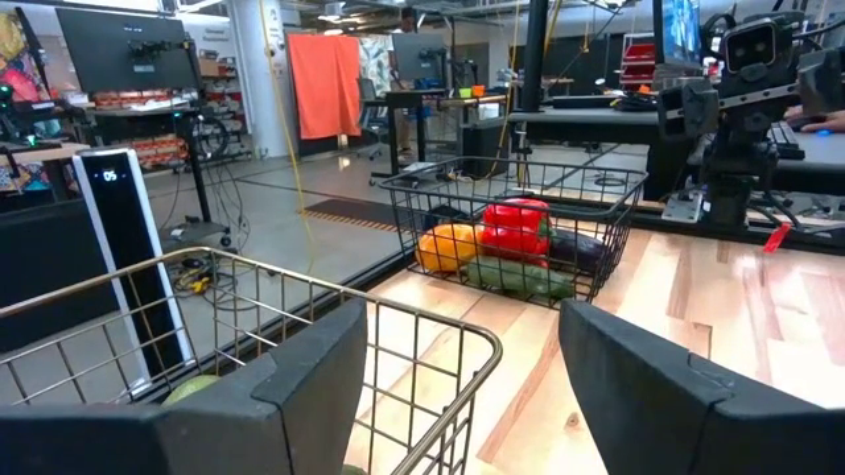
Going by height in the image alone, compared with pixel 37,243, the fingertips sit lower.
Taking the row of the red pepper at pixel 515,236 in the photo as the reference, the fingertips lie below it.
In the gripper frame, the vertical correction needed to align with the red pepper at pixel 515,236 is 11.9 cm down.
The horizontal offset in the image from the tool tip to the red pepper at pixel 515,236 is 9.8 cm right.
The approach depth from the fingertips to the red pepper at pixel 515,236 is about 40.1 cm.
